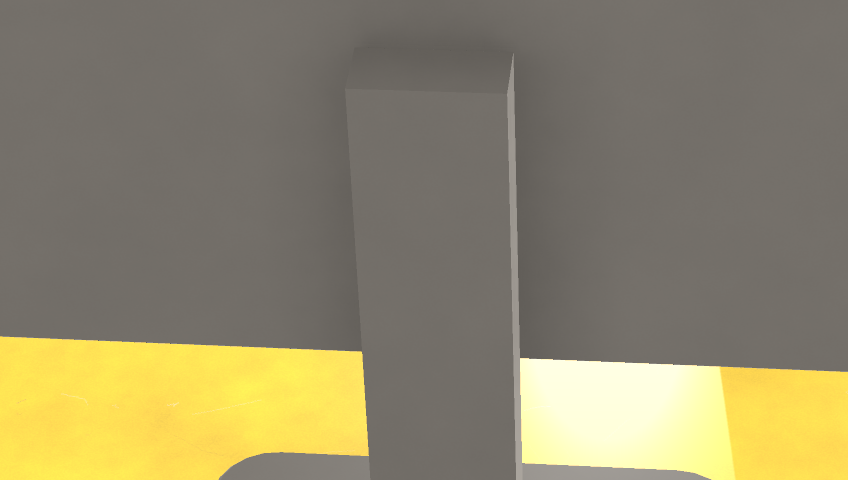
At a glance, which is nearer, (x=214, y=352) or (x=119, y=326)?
(x=119, y=326)

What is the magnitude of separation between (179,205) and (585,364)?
0.978 ft

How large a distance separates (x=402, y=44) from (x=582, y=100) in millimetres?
65

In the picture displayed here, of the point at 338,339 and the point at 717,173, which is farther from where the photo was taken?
the point at 338,339

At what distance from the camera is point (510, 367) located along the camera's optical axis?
1053 millimetres

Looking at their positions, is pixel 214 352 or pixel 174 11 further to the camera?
pixel 214 352

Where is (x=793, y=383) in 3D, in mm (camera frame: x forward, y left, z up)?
(1283, -163, -63)

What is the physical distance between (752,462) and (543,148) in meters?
0.272

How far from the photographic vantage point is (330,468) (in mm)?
1236

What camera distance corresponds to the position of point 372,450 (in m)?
1.085

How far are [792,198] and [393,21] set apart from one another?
15.5 centimetres

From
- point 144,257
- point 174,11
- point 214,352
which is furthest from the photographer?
point 214,352

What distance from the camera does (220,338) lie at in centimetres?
109.4

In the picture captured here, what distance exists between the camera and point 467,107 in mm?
984

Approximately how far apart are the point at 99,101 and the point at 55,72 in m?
0.019

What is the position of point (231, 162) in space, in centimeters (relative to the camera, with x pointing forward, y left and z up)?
(104.3, 6.9, 2.8)

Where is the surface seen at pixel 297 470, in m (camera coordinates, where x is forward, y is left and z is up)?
(1.235, 0.054, -0.098)

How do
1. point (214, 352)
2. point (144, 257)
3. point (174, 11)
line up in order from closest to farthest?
point (174, 11), point (144, 257), point (214, 352)

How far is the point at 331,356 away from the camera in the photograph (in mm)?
1310

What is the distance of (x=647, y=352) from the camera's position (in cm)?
107.6

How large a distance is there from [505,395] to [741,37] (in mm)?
165

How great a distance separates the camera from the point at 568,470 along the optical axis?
4.033 ft

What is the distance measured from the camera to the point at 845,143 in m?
1.009
